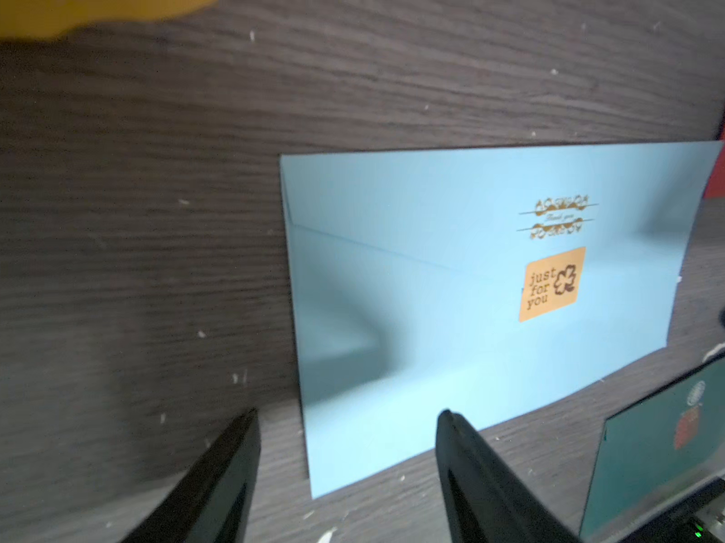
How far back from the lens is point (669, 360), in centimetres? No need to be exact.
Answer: About 21 cm.
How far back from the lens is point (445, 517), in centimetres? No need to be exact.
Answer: About 16 cm.
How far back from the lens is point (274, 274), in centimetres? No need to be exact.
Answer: About 8 cm.
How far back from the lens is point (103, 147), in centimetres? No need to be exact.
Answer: About 6 cm.
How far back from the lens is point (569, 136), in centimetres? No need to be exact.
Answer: About 12 cm.
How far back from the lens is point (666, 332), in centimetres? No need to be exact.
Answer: About 20 cm.
